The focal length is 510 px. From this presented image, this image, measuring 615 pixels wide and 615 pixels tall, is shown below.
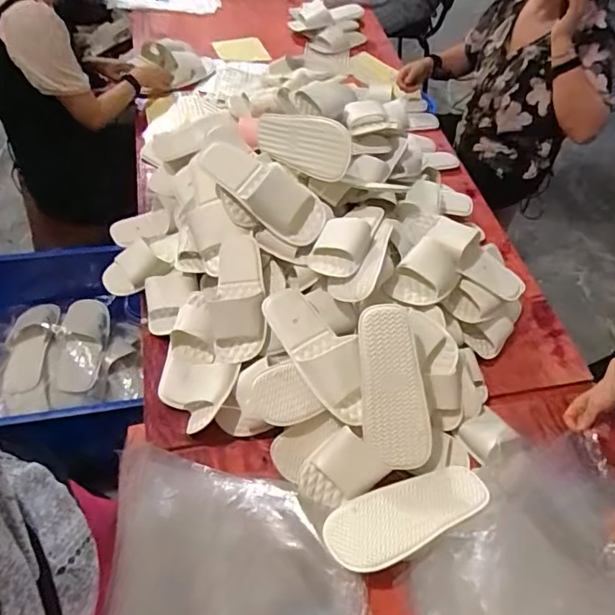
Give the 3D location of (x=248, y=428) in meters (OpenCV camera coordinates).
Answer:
(-0.111, 0.226, 0.957)

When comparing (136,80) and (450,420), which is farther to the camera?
(136,80)

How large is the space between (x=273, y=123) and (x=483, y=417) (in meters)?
0.76

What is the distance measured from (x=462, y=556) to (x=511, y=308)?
54.1 cm

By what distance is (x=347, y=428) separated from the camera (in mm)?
883

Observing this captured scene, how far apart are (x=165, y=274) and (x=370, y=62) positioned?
1282 mm

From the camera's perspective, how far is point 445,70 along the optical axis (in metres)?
1.82

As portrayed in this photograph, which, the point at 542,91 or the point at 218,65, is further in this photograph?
the point at 218,65

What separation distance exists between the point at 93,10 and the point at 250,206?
5.409ft

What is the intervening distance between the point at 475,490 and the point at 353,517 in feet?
0.71

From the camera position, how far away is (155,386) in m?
1.01

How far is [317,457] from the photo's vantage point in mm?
882

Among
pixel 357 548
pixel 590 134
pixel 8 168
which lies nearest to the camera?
pixel 357 548

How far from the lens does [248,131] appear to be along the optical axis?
4.057ft

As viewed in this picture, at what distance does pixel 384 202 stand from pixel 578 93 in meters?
0.66

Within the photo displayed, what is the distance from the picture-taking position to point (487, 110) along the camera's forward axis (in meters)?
1.63

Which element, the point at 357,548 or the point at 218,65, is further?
the point at 218,65

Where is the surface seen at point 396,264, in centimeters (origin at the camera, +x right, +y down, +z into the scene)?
(18.2, -8.8, 104.3)

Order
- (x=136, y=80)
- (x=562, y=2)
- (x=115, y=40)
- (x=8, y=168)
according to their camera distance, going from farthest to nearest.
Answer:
1. (x=8, y=168)
2. (x=115, y=40)
3. (x=136, y=80)
4. (x=562, y=2)

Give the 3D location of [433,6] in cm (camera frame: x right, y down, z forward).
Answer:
(60.0, -143.3, 243.7)

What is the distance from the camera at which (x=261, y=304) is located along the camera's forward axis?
0.94 meters

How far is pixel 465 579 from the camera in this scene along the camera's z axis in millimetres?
784

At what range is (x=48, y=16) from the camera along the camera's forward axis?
125.6 cm
